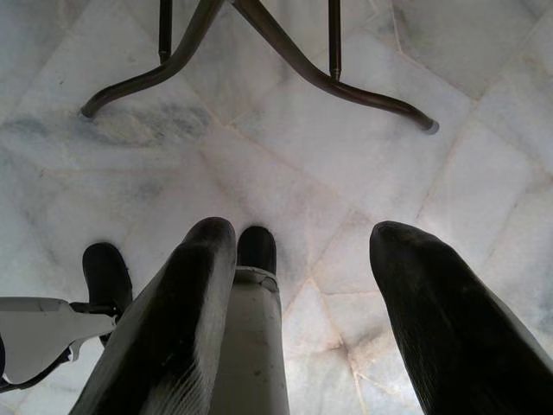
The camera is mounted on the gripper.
<question>How far is the marble floor at (285, 139) from where the picture was taken? Roughly is fine. Use a full sentence.</question>
<answer>The depth of the marble floor at (285, 139) is 66 cm.</answer>
<question>Checking: how far is the surface at (15, 355) from my camera right now? Roughly is fine. Use a full sentence.</question>
<answer>The estimated depth of the surface at (15, 355) from the camera is 36 cm.</answer>
<question>Q: distance between the surface at (181, 48) and the surface at (15, 355)? Roughly is fine. Use a full sentence.</question>
<answer>The distance separating the surface at (181, 48) and the surface at (15, 355) is roughly 39 cm.</answer>
<question>Any idea how far the surface at (191, 81) is from the marble floor at (285, 139)? Roughly is fine. Use a full sentence.</question>
<answer>Measured point to point, the surface at (191, 81) and the marble floor at (285, 139) are 21 cm apart.</answer>
<question>Compare the surface at (181, 48) with the surface at (491, 111): which one is closer to the camera? Use a full sentence.</question>
<answer>In the depth comparison of the surface at (181, 48) and the surface at (491, 111), the closer one is the surface at (181, 48).</answer>
<question>What depth would a depth sensor at the camera report for the surface at (191, 81)? Roughly is fine. Use a full sentence.</question>
<answer>Seen from the camera, the surface at (191, 81) lies at a depth of 66 cm.</answer>
<question>What's the straight distance from the surface at (491, 111) over to the surface at (192, 162)? Roughly is fine. Use a full sentence.</question>
<answer>The distance from the surface at (491, 111) to the surface at (192, 162) is 58 cm.</answer>
